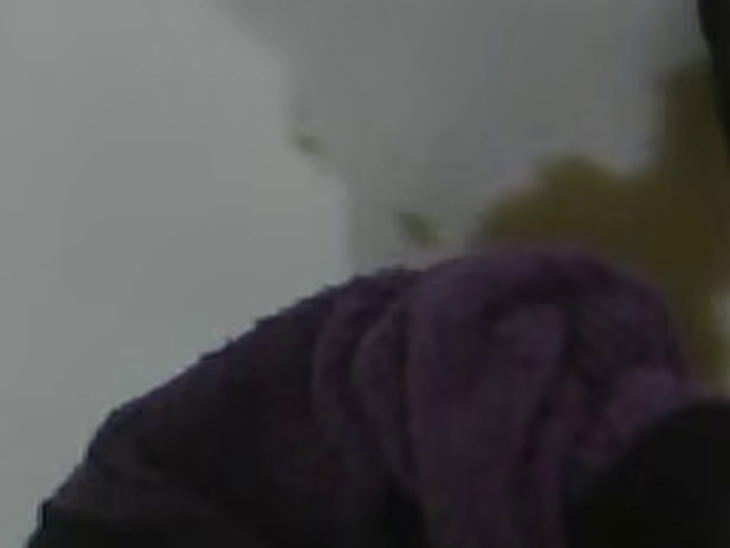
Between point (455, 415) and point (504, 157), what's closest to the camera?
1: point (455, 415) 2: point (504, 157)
1: point (455, 415)
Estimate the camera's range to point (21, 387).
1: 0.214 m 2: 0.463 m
1: 0.214 m
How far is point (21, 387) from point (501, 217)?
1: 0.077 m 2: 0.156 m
1: 0.077 m
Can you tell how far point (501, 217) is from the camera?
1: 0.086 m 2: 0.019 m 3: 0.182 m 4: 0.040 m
3: 0.182 m
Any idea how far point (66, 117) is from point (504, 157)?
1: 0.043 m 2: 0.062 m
2: 0.062 m
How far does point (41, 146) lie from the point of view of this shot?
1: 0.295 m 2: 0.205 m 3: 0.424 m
2: 0.205 m
